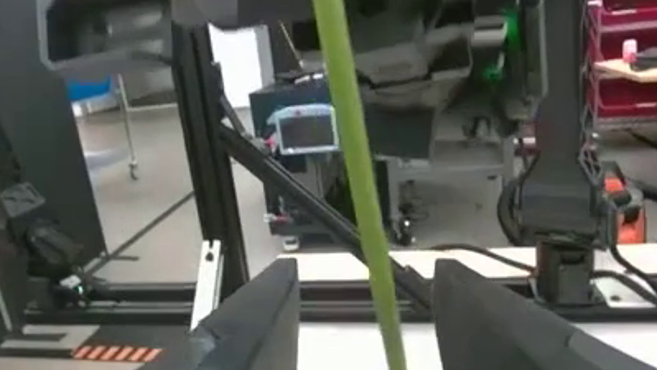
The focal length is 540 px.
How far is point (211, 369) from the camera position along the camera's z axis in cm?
6.1

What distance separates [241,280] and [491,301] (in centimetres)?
54.2

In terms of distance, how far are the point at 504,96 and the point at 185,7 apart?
0.172m

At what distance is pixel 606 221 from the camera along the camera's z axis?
0.512 meters

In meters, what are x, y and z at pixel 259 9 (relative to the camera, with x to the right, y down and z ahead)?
(-0.015, -0.039, 0.117)

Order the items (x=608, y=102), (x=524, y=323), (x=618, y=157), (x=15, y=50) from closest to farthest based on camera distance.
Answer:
(x=524, y=323)
(x=15, y=50)
(x=618, y=157)
(x=608, y=102)

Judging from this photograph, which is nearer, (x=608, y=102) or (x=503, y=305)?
(x=503, y=305)

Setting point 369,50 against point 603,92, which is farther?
point 603,92

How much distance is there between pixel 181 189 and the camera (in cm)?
407.2

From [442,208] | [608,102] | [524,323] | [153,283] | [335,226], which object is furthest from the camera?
[608,102]

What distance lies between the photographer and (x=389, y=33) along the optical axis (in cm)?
13.8

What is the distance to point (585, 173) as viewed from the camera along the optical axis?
491 millimetres

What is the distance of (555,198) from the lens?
0.505 m

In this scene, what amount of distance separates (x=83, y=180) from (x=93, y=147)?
2020mm

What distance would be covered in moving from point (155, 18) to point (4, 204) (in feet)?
1.736

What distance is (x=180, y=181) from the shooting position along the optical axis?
425.3 centimetres

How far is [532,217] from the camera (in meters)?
0.517

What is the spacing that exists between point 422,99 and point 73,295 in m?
0.594

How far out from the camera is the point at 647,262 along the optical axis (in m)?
0.627

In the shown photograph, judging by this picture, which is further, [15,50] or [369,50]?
[15,50]

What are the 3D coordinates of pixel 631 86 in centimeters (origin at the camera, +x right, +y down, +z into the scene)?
(210.0, -68.5, 371.3)

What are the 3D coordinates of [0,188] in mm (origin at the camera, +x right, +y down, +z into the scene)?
(-359, 4, 574)

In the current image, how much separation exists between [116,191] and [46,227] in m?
3.861
